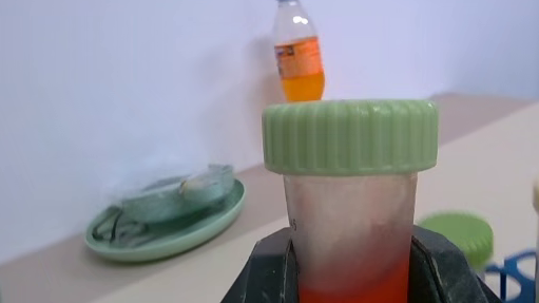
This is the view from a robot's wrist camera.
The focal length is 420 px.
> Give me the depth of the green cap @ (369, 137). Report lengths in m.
0.068
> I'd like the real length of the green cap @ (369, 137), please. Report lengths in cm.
3.1
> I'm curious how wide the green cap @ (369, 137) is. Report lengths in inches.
0.5
